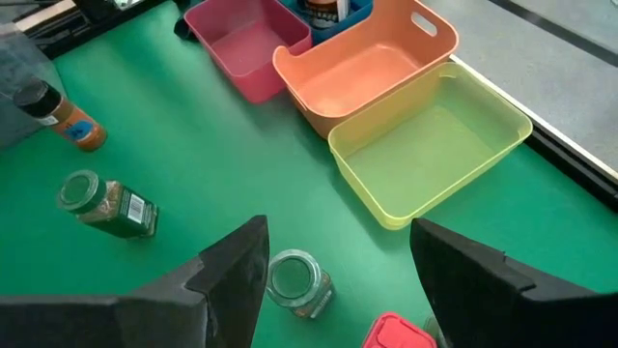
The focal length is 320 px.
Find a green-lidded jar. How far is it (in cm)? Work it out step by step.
Position in the image: (108, 207)
Opposite edges: (62, 187), (155, 224)
Size in pixels = √((155 - 62)² + (224 - 187)²) = 100 px
Physical size ≈ 10.7 cm
Distance from the camera = focal length · physical size / size in pixels = 320 · 10.7 / 100 = 34.2 cm
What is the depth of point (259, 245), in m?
0.090
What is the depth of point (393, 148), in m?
0.397
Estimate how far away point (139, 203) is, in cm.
36.8
